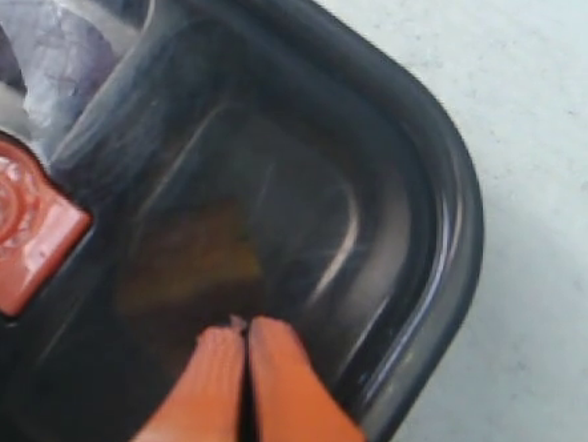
Input: Determine whether the spot at (x=464, y=97) is located at a distance greater than 12cm from the camera.
(a) No
(b) Yes
Output: b
Input: distance the spot at (x=451, y=434) and the spot at (x=504, y=318)
(a) 3.8cm
(b) 0.6cm
(c) 2.1cm
(d) 1.1cm
Output: a
Input: I'd like the distance from the camera to the spot at (x=580, y=220).
(a) 20.8cm
(b) 13.7cm
(c) 9.1cm
(d) 31.5cm
Output: a
